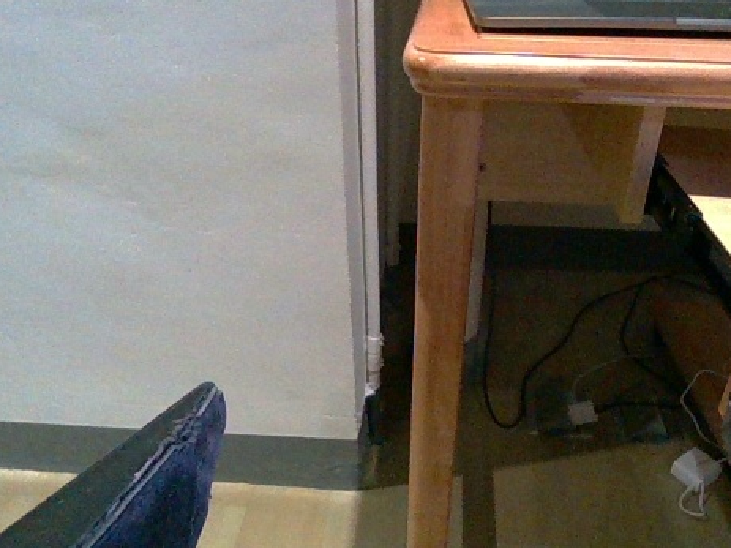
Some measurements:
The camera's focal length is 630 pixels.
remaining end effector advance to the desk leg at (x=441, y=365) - 30.3 centimeters
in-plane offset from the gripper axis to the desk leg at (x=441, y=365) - 1.0 centimeters to the right, then 22.6 centimeters down
